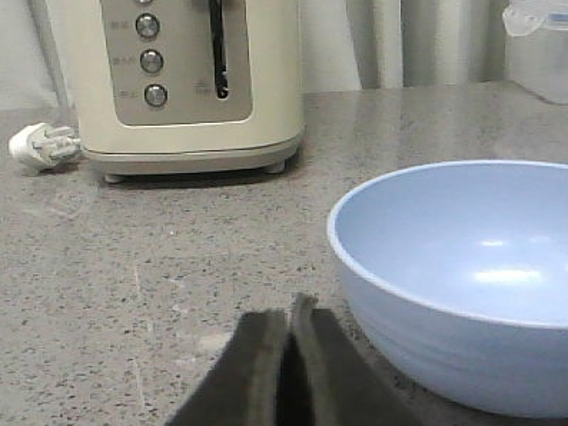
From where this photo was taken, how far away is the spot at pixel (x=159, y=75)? 41.7 cm
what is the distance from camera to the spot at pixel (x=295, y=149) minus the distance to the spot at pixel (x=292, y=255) 10.5 cm
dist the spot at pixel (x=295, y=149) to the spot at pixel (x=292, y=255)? 12.3 cm
